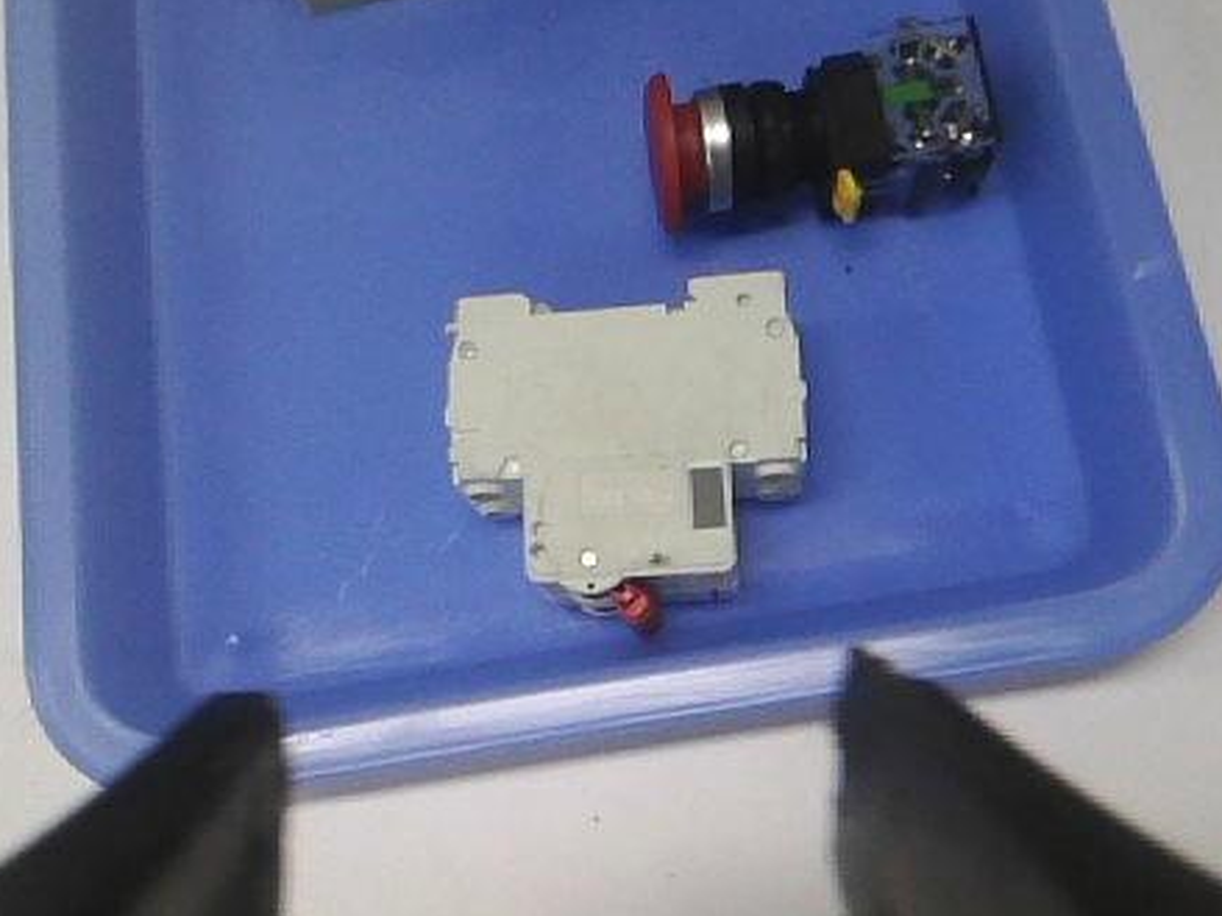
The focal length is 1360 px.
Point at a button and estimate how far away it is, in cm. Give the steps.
Location: (811, 132)
Opposite edges: (651, 170), (989, 99)
Size in pixels = sqrt((989 - 651)^2 + (170 - 99)^2) = 345 px
Real size ≈ 7.7 cm
Distance = focal length * real size / size in pixels = 1360 * 7.7 / 345 = 30.4 cm
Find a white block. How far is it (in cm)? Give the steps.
Location: (630, 438)
Opposite edges: (452, 463), (804, 431)
Size in pixels = sqrt((804 - 452)^2 + (463 - 431)^2) = 353 px
Real size ≈ 7.5 cm
Distance = focal length * real size / size in pixels = 1360 * 7.5 / 353 = 28.9 cm
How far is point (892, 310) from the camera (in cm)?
32.5
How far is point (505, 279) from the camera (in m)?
0.341
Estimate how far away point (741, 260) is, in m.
0.333
